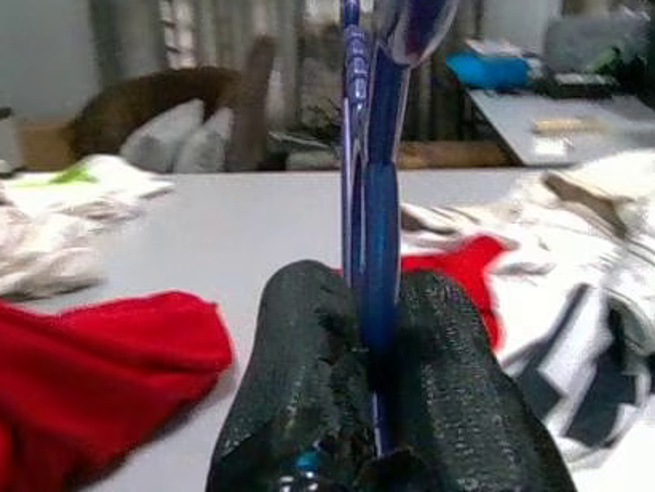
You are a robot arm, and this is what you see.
Query: Is the spot at 101,406 less than 230mm out from the lens? Answer yes or no.
Result: no
Query: What is the distance between the camera and the spot at 130,448? Roughly is fine.
Result: 362mm, roughly.
Query: Find the depth of the spot at 165,395. Roughly is fine.
Result: Close to 366mm.
Query: Distance of the spot at 165,395 relative to the spot at 305,310? Roughly is fine.
Result: Approximately 312mm.
